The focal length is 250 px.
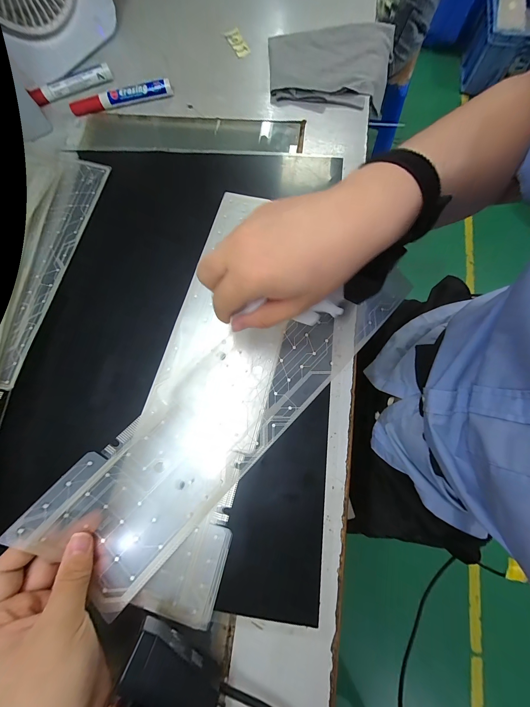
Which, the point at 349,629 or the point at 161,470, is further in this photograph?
the point at 349,629

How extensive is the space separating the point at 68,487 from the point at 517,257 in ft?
3.156

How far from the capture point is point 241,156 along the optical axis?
325 millimetres

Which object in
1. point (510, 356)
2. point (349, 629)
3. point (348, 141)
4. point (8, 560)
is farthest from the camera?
point (349, 629)

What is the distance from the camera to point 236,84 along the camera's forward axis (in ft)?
1.145

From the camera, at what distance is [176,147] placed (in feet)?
1.079

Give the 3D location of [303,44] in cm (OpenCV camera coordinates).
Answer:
(5.5, -43.8, 35.6)

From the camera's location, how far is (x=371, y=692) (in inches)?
32.60

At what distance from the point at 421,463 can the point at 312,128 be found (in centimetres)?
48.6

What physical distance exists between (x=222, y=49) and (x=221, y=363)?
484mm

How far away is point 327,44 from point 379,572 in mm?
1507

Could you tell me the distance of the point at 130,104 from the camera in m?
0.350

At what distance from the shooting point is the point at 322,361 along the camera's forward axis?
0.252 m

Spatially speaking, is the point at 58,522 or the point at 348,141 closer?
the point at 58,522

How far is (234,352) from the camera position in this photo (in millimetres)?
260

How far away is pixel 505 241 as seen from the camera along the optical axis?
0.611 meters

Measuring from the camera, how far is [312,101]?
33.9cm

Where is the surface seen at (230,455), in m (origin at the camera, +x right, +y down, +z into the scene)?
(-0.032, 0.095, 0.234)

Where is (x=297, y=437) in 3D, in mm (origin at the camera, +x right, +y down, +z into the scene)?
(31, 79, 238)

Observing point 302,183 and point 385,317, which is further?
point 302,183

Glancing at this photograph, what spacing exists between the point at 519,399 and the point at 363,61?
1.562ft

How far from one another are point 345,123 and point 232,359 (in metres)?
0.345

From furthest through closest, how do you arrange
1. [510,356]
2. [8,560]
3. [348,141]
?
[348,141] → [510,356] → [8,560]
